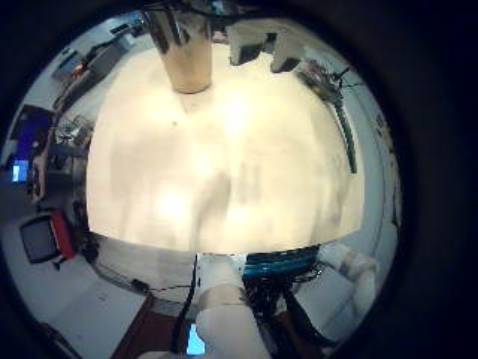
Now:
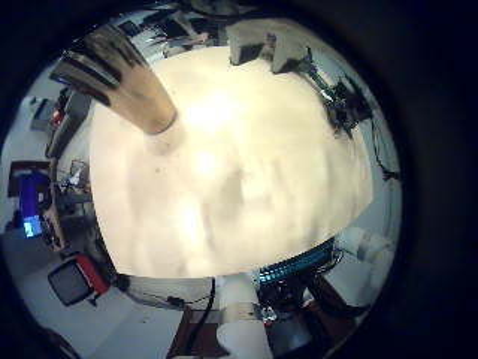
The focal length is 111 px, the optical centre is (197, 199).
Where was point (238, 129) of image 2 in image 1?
[260, 115]
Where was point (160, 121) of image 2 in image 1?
[192, 84]
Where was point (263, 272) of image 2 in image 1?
[247, 264]
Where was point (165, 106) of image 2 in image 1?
[204, 73]
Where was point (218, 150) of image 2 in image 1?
[239, 125]
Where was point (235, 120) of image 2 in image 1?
[259, 108]
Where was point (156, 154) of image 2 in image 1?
[177, 110]
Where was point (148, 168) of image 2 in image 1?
[165, 120]
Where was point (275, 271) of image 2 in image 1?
[258, 266]
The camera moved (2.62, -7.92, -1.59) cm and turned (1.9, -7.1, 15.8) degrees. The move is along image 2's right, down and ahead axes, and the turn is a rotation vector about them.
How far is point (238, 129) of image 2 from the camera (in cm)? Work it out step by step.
In image 1: (260, 115)
Lens distortion: too large to triangulate
Depth by eye: about 21.5 cm
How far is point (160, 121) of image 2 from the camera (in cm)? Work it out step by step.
In image 1: (192, 84)
Lens distortion: too large to triangulate
Depth by eye: about 20.4 cm
